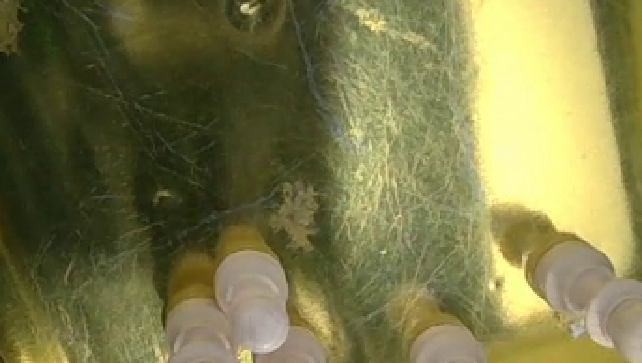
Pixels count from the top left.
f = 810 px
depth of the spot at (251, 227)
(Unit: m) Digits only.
0.179
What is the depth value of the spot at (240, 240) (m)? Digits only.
0.179
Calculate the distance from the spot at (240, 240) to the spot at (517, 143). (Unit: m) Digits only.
0.063
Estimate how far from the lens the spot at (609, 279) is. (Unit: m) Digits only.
0.175
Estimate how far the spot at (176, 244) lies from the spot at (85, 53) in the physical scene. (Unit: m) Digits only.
0.045
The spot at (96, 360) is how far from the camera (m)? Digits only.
0.181
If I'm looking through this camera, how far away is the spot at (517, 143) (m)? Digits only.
0.184
